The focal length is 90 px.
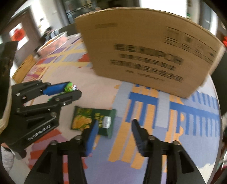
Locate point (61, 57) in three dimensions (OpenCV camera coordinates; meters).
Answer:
(-0.242, -0.183, 0.316)

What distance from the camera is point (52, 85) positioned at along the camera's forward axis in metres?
0.114

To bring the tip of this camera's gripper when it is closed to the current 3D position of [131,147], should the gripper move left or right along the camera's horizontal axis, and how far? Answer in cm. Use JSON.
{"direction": "right", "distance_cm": 2.6}

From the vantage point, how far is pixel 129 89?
0.174 m

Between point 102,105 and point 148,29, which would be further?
point 102,105

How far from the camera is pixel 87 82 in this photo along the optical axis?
0.661ft

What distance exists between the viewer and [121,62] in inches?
5.40

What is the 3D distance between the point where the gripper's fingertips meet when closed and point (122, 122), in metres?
0.019

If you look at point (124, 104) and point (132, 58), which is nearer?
point (132, 58)

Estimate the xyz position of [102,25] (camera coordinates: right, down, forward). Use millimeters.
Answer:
(-16, -95, 86)

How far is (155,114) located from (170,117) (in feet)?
0.101

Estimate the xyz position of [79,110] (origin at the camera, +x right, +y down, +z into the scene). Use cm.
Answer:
(-6.2, 2.3, 14.2)

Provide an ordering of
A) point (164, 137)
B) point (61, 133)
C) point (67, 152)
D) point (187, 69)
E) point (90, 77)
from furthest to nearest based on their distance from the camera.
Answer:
point (90, 77), point (61, 133), point (164, 137), point (187, 69), point (67, 152)

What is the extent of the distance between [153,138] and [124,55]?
0.384 ft

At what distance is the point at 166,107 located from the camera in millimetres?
144

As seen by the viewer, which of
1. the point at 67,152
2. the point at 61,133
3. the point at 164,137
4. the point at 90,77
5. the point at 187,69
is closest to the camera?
the point at 67,152

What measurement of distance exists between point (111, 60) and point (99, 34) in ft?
0.171

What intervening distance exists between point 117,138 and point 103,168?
0.188 feet

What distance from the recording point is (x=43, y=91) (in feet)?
0.339

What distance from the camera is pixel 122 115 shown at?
5.88 inches

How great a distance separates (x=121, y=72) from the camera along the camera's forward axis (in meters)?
0.159

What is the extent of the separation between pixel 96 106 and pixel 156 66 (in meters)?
0.127

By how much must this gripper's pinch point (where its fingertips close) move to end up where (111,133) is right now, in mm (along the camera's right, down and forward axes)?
(-6, 22, 4)

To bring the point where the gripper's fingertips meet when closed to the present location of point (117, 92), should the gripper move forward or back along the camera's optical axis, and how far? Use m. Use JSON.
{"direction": "forward", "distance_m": 0.046}

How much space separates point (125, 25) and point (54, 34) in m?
2.252

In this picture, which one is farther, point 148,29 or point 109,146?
point 109,146

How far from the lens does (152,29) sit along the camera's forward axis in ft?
0.224
